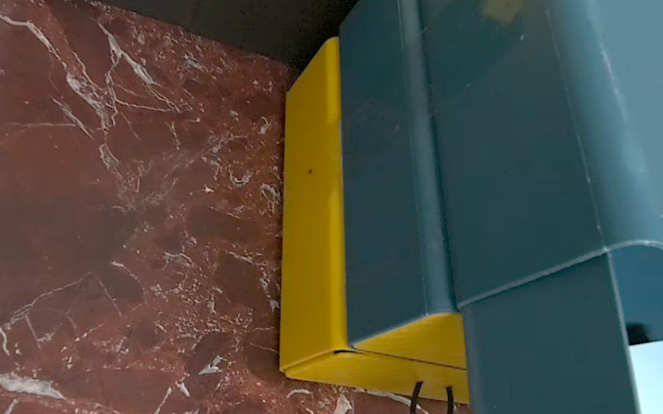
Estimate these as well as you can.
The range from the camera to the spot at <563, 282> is 7.5 inches.
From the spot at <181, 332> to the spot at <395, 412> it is 6.2 inches.
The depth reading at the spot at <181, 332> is 12.3 inches.
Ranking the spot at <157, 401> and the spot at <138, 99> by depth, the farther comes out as the spot at <138, 99>.
